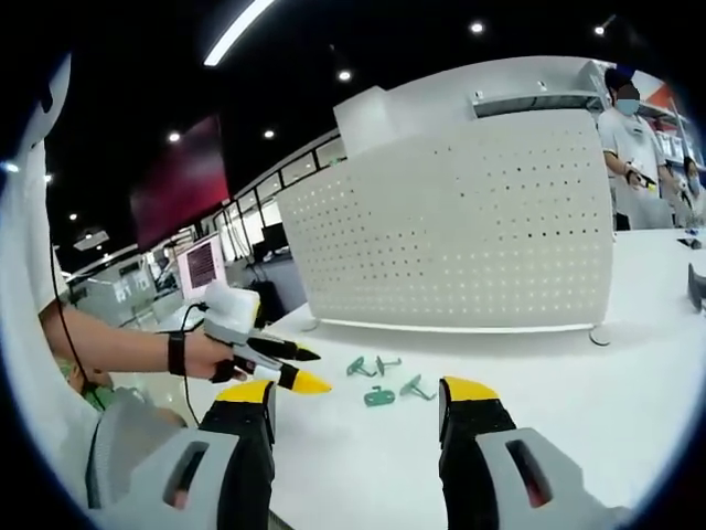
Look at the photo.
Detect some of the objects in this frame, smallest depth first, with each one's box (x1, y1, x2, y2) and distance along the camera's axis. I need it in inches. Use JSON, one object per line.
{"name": "black wristband", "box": [168, 332, 185, 375], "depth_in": 8.7}
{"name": "green plastic part", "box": [364, 386, 395, 407], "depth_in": 11.9}
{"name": "green plastic part", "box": [399, 374, 437, 401], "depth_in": 12.1}
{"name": "white pegboard", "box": [278, 110, 612, 328], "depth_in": 12.1}
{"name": "green plastic part", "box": [346, 357, 376, 378], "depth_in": 15.5}
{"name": "large display screen", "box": [130, 116, 228, 251], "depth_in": 24.2}
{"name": "black computer monitor", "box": [253, 241, 269, 263], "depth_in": 113.4}
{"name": "black computer monitor", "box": [263, 223, 288, 252], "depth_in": 116.6}

